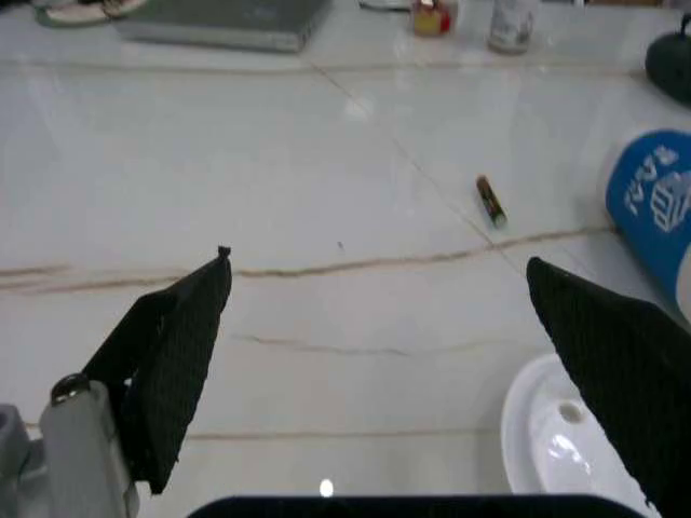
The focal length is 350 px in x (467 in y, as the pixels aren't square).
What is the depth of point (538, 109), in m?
0.41
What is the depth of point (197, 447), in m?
0.20
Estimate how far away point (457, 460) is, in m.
0.19
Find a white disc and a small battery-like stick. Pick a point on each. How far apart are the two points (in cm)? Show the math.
White disc: at (551, 436), depth ≈ 19.5 cm
Small battery-like stick: at (490, 202), depth ≈ 30.0 cm
Gap in the image plane ≈ 11.3 cm
Depth gap = 30.0 − 19.5 = 10.5 cm
Distance = √(gap in the image plane² + depth gap²) = √(11.3² + 10.5²) = 15.4 cm
